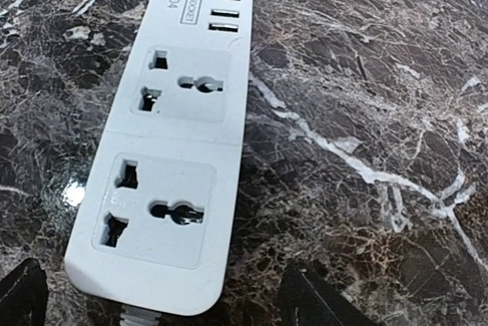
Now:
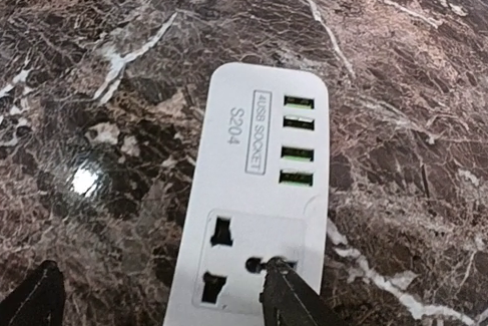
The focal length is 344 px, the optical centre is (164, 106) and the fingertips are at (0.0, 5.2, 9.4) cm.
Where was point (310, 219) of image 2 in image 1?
[234, 52]
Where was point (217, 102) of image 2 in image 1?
out of view
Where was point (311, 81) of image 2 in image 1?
out of view
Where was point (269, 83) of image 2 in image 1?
out of view
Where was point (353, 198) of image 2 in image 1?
[289, 73]
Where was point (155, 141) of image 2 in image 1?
[118, 35]
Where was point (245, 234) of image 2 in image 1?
[177, 60]
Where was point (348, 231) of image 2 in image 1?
[286, 98]
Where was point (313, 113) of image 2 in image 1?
out of view
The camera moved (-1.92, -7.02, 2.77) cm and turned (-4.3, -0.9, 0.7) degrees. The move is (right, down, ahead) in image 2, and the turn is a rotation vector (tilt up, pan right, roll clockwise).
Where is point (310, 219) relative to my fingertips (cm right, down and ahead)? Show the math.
Same point in image 1: (234, 52)
Lens distortion: noticeable, but triangulation still works here
Without the rotation = (234, 52) rotated by (4.3, 0.9, -0.7) degrees = (240, 24)
Parallax in y = 24 - 219 = -195 px
Pixels from centre = 24 - 106 = -82 px
Depth = (focal length · move down - pixels from centre · move ahead) / parallax = (344 · (-7.02) - (-82) · 2.77) / (-195) = (-2414.88 - (-227.14)) / (-195) = -2187.74 / (-195) = 11.2 cm
Right of the camera ≈ 5.3 cm
Down from the camera ≈ 4.1 cm
Offset = (right, down, depth) - fingertips = (5.3, 4.1, 11.2) - (0.0, 5.2, 9.4) = (5.3, -1.1, 1.8) cm
Between the fingers? no
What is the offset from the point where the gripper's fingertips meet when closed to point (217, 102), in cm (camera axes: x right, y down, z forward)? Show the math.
Same point in image 1: out of view, so can't triangulate
Estimated depth ≈ 13.1 cm
Right of the camera = (x - centre x) · depth / focal length = (217 - 164) · 13.1 / 344 = 2.0 cm
Down from the camera = (y - centre y) · depth / focal length = (102 - 106) · 13.1 / 344 = -0.2 cm
Offset = (right, down, depth) - fingertips = (2.0, -0.2, 13.1) - (0.0, 5.2, 9.4) = (2.0, -5.4, 3.7) cm
Between the fingers? no
